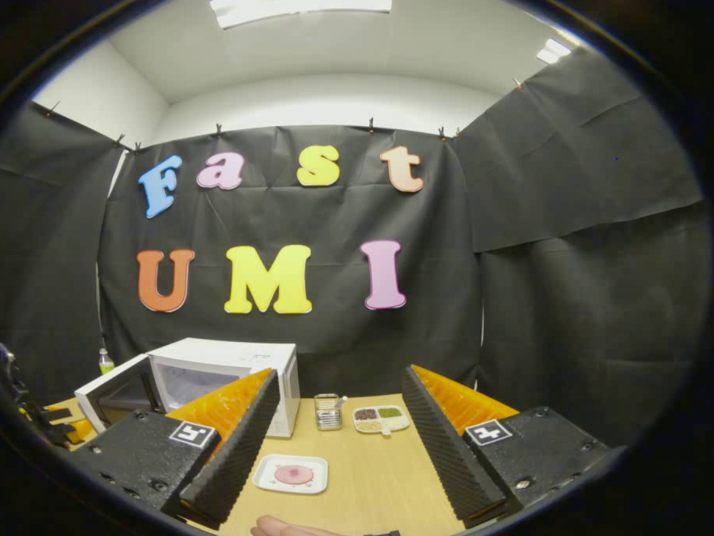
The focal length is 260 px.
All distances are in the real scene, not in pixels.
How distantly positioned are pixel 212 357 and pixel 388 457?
553mm

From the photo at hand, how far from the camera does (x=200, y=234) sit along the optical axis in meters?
0.906

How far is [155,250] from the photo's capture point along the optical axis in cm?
81.5

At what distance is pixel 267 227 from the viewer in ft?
3.207

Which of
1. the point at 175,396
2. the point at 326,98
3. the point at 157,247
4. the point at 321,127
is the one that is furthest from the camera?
the point at 326,98

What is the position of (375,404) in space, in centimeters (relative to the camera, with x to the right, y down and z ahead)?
(7.8, 53.8, 75.2)

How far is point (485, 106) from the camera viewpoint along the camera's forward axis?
1.534 meters

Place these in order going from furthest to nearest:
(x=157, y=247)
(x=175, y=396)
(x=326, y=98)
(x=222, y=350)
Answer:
(x=326, y=98)
(x=157, y=247)
(x=222, y=350)
(x=175, y=396)

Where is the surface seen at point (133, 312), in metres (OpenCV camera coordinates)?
(-0.921, 0.208, 0.714)

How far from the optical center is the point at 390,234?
3.410ft

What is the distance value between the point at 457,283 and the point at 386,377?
540 millimetres

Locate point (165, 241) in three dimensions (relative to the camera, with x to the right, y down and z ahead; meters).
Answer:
(-0.820, -0.138, 0.844)

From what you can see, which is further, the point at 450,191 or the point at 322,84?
the point at 322,84

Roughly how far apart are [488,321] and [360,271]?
61.4 cm

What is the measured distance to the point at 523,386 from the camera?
68.7cm

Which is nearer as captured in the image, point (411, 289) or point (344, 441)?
point (344, 441)

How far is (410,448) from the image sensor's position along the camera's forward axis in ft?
1.514

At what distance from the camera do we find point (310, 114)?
131.0cm

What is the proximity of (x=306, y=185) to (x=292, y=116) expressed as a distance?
76.2 cm

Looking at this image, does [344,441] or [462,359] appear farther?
[462,359]

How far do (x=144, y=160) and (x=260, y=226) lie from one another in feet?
2.766

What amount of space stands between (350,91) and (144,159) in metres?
1.461

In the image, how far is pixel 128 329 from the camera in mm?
683
